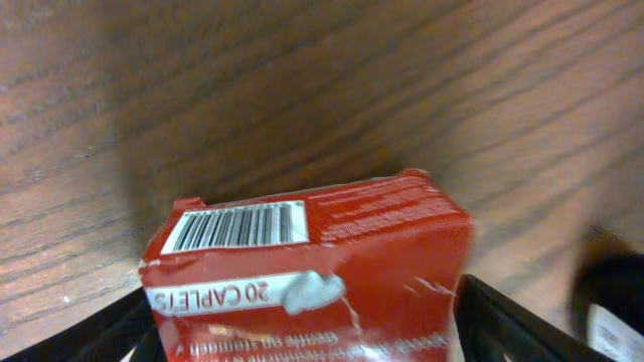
Depth of pixel (86, 159) from the viewer? Use a full sentence.
Answer:
Along the camera's viewing axis, pixel (86, 159) is 8.9 centimeters out.
Depth reading at pixel (186, 335)? Use a full sentence.
Answer:
The camera depth at pixel (186, 335) is 6.8 centimeters.
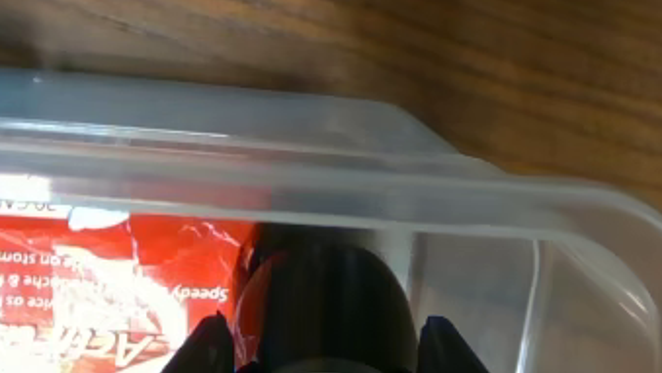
Depth of pixel (282, 47) from the viewer? Use a full sentence.
Answer:
Along the camera's viewing axis, pixel (282, 47) is 16.3 centimeters out.
Depth reading at pixel (495, 135)? Use a full sentence.
Answer:
The camera depth at pixel (495, 135) is 17.5 centimeters.
